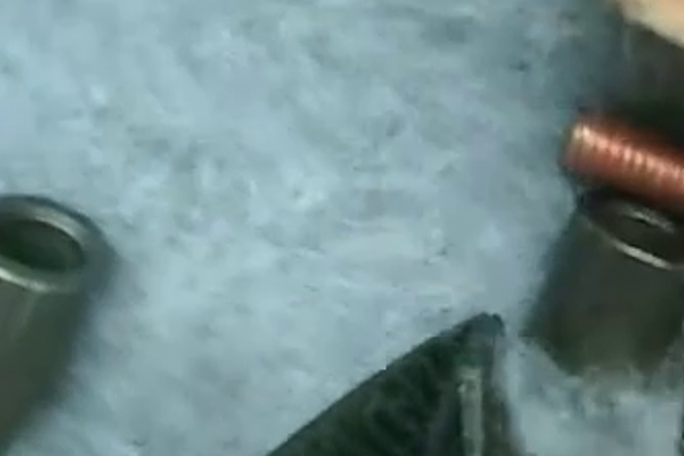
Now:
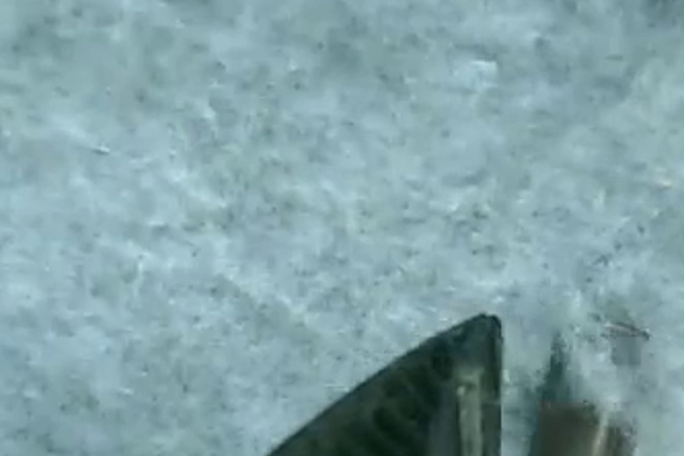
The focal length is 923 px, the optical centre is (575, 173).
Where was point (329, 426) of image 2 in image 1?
on the gripper
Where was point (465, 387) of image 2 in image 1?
on the gripper
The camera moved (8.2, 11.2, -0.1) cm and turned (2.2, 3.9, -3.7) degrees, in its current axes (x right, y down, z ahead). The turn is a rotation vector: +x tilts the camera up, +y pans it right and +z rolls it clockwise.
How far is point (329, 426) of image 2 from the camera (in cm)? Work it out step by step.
Same point in image 1: it moves with the camera, so can't triangulate
Estimated depth ≈ 10.0 cm
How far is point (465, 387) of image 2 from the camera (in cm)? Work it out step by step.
Same point in image 1: it moves with the camera, so can't triangulate
Estimated depth ≈ 10.8 cm
